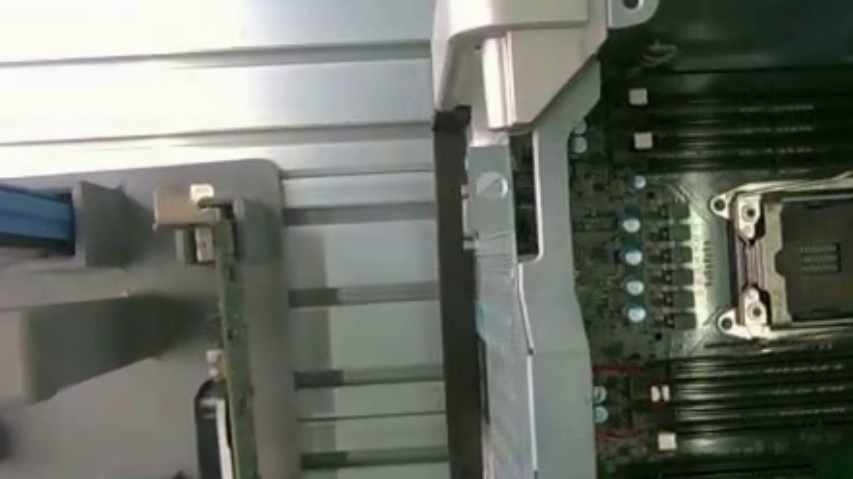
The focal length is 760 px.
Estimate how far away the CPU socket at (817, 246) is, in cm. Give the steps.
True size ≈ 7.4 cm
Edge pixels: (813, 180), (823, 336)
Apparent size = √((823 - 813)² + (336 - 180)²) = 156 px
Distance from the camera = focal length × true size / apparent size = 760 × 7.4 / 156 = 36.1 cm
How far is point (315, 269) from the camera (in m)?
0.37
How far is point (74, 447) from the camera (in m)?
0.36
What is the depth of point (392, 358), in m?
0.37
